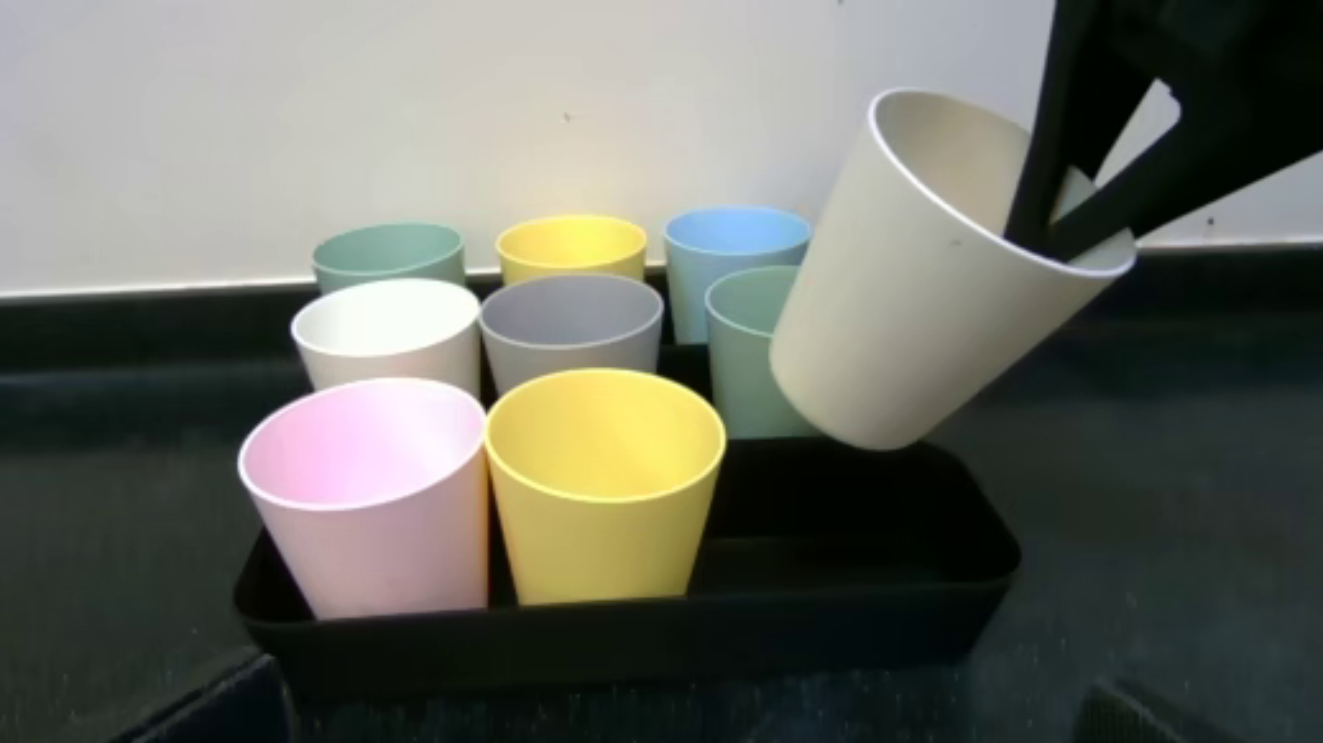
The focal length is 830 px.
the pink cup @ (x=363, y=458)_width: 2.7 in
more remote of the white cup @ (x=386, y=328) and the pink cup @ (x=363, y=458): the white cup
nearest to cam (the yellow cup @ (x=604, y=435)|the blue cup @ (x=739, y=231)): the yellow cup
